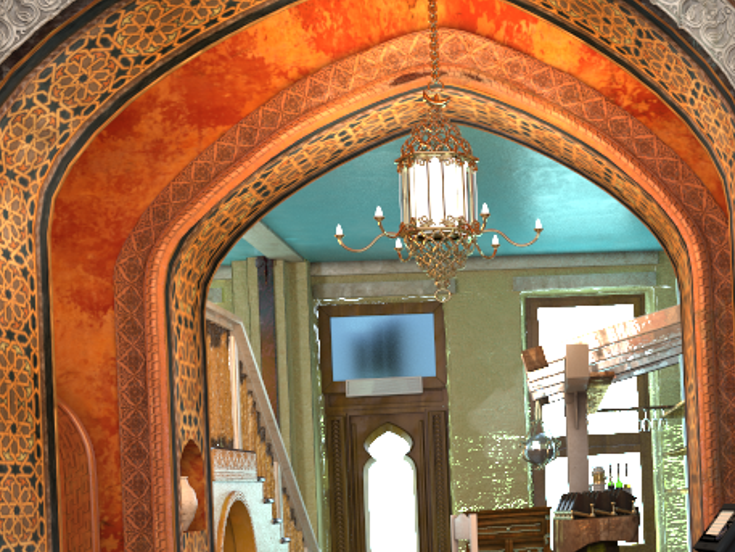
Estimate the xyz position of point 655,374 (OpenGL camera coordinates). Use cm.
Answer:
(352, -119, -1731)

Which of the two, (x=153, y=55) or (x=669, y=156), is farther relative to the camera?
(x=669, y=156)

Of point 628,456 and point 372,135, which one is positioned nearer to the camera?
point 372,135

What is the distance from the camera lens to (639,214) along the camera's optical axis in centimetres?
1076

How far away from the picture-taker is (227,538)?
1224cm

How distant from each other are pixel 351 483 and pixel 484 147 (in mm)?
6735

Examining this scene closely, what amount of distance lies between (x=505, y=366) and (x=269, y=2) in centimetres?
1011

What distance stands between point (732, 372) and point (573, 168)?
2.28m

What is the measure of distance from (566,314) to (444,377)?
1.71 metres

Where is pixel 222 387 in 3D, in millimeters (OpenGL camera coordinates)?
(-1131, -927, -12053)

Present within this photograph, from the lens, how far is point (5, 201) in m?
7.51

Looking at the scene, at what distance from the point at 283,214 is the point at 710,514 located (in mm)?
6875

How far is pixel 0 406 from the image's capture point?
285 inches

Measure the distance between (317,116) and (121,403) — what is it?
230cm

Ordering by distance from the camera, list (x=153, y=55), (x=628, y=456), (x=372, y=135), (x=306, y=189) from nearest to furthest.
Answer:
(x=153, y=55)
(x=372, y=135)
(x=306, y=189)
(x=628, y=456)

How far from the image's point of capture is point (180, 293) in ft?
34.6

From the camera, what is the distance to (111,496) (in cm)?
995

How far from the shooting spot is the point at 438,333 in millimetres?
17778

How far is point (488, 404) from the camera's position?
17.5 metres

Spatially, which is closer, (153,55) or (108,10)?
(108,10)

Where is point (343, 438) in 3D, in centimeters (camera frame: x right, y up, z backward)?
(-29, -201, -1774)

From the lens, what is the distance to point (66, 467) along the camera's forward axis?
9.97m

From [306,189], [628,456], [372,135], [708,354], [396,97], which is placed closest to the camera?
[708,354]
